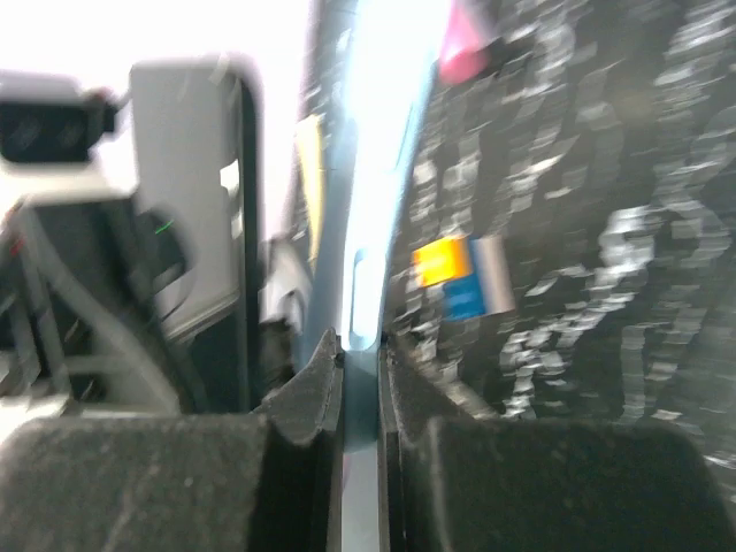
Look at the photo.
nearest pick (pixel (193, 441), pixel (545, 196))	pixel (193, 441)
camera depth of pixel (542, 76) (cm)	33.5
nearer of pixel (0, 345) and pixel (79, 39)	pixel (0, 345)
